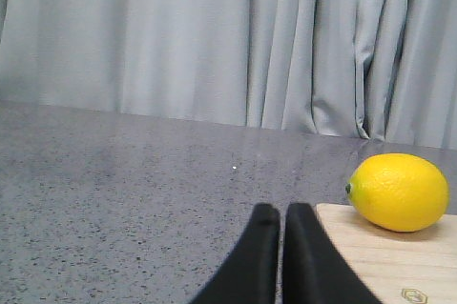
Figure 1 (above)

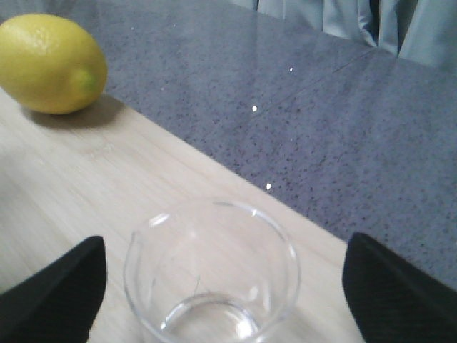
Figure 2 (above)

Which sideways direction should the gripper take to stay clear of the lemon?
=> right
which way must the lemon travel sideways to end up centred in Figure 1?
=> left
